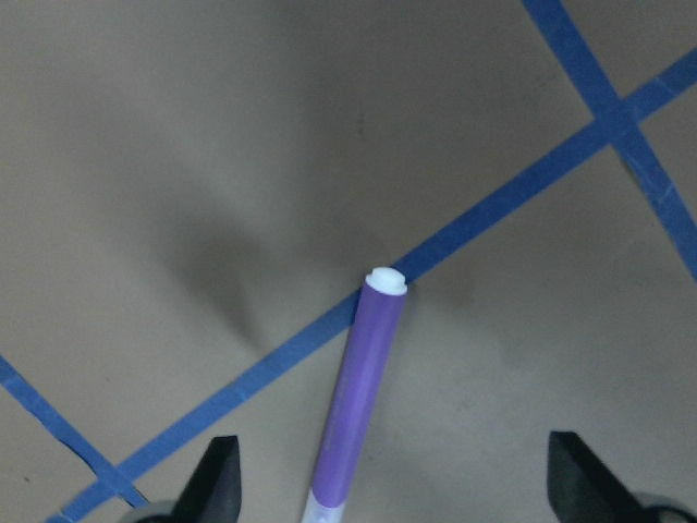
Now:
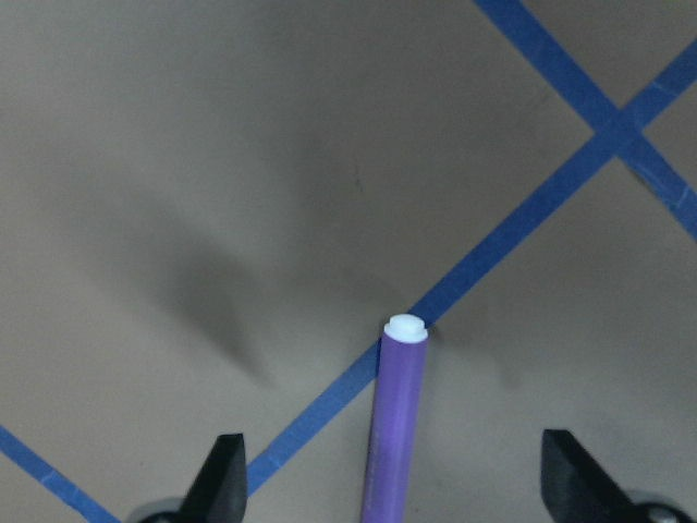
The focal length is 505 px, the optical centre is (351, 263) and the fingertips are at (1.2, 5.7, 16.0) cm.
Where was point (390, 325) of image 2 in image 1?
[372, 275]
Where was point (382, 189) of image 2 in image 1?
[384, 140]
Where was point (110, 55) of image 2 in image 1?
out of view
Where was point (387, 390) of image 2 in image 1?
[360, 339]
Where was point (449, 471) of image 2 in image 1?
[407, 424]
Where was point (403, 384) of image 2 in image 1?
[377, 333]
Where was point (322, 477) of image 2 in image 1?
[286, 414]
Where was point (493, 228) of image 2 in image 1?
[485, 196]
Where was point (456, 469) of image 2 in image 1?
[414, 423]
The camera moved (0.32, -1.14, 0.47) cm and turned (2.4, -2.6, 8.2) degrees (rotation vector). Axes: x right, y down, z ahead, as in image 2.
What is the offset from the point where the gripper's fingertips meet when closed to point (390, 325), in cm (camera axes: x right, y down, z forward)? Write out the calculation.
Same point in image 1: (372, 275)
Lens distortion: small
Corrected for the turn = (372, 275) rotated by (-2.4, 2.6, -8.2) degrees = (398, 291)
Disparity in y = 291 - 325 = -34 px
Pixels from centre = 291 - 263 = 28 px
Depth = (focal length * move down - pixels from centre * move ahead) / disparity = (505 * (-1.14) - 28 * 0.47) / (-34) = (-575.7 - 13.16) / (-34) = -588.86 / (-34) = 17.3 cm
Right of the camera = (x - centre x) * depth / focal length = (390 - 351) * 17.3 / 505 = 1.3 cm
Down from the camera = (y - centre y) * depth / focal length = (325 - 263) * 17.3 / 505 = 2.1 cm
From the fingertips = (right, down, depth) - fingertips = (1.3, 2.1, 17.3) - (1.2, 5.7, 16.0) = (0.1, -3.6, 1.3) cm
Between the fingers? no
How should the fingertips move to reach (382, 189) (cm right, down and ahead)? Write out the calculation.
Same point in image 1: (384, 140)
Lens distortion: small
Corrected for the turn = (384, 140) rotated by (-2.4, 2.6, -8.2) degrees = (390, 157)
Disparity in y = 157 - 189 = -32 px
Pixels from centre = 157 - 263 = -106 px
Depth = (focal length * move down - pixels from centre * move ahead) / disparity = (505 * (-1.14) - (-106) * 0.47) / (-32) = (-575.7 - (-49.82)) / (-32) = -525.88 / (-32) = 16.4 cm
Right of the camera = (x - centre x) * depth / focal length = (382 - 351) * 16.4 / 505 = 1.0 cm
Down from the camera = (y - centre y) * depth / focal length = (189 - 263) * 16.4 / 505 = -2.4 cm
From the fingertips = (right, down, depth) - fingertips = (1.0, -2.4, 16.4) - (1.2, 5.7, 16.0) = (-0.2, -8.1, 0.4) cm
Between the fingers? no
